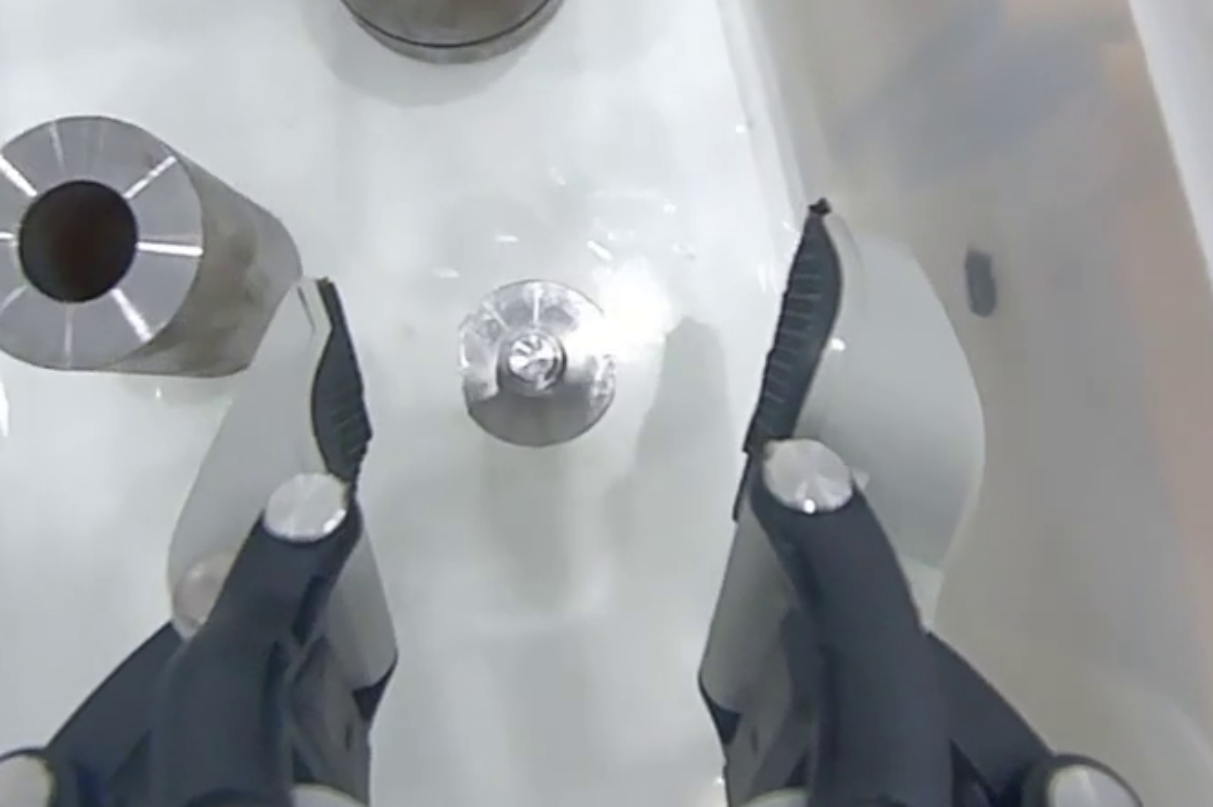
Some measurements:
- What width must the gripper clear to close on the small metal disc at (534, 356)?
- Approximately 30 millimeters.
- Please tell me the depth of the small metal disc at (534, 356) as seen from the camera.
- Its depth is about 173 millimeters.
